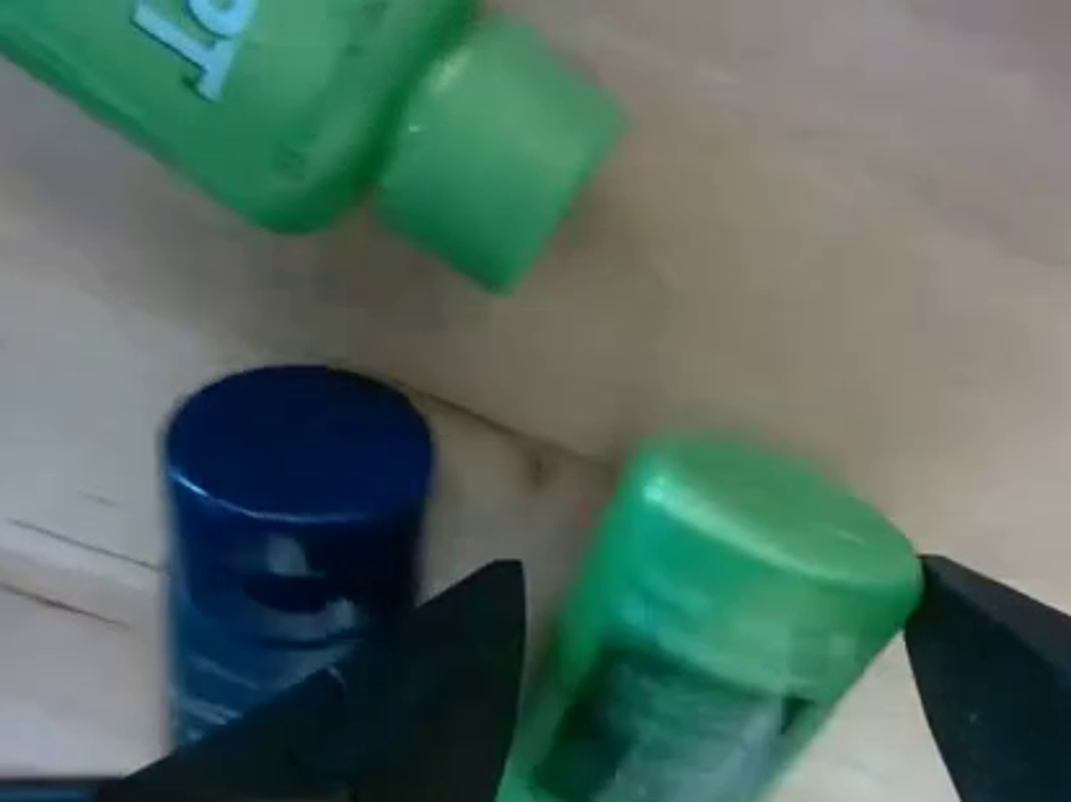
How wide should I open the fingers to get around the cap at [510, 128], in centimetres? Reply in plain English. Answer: The true width of the cap at [510, 128] is 1.6 cm.
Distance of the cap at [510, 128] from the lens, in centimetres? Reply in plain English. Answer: The cap at [510, 128] has a depth from the camera of 7.4 cm.
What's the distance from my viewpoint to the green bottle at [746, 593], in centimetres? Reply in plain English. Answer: In this image, the depth of the green bottle at [746, 593] is roughly 8.8 cm.
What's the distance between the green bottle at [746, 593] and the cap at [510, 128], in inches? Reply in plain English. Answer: From the green bottle at [746, 593] to the cap at [510, 128] it is 2.0 in.
